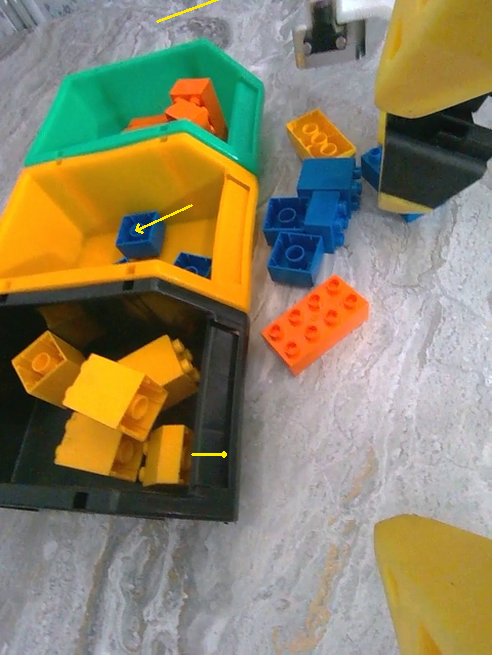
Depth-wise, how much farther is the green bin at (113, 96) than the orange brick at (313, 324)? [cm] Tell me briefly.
Around 12.9cm, I think.

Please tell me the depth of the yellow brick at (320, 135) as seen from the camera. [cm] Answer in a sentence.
Its depth is about 32.9cm.

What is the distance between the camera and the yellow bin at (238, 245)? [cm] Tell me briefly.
About 27.4cm.

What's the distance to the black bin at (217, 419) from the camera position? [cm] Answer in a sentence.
I'd say 22.0cm.

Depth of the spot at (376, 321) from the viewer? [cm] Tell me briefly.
Roughly 26.2cm from the viewpoint.

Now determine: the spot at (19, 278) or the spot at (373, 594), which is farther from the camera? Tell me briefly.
The spot at (19, 278), I'd say.

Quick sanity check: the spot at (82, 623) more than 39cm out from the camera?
no

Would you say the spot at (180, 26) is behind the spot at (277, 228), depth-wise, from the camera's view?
yes

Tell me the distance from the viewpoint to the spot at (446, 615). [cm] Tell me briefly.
6.5cm, roughly.

